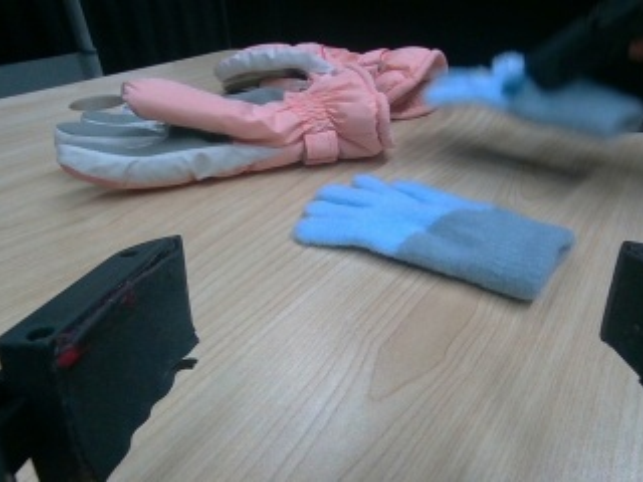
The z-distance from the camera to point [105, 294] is 7.1 centimeters.
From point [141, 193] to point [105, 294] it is 22.3 centimeters.
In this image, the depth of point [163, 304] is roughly 8.3 centimeters.
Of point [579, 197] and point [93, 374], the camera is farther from point [579, 197].
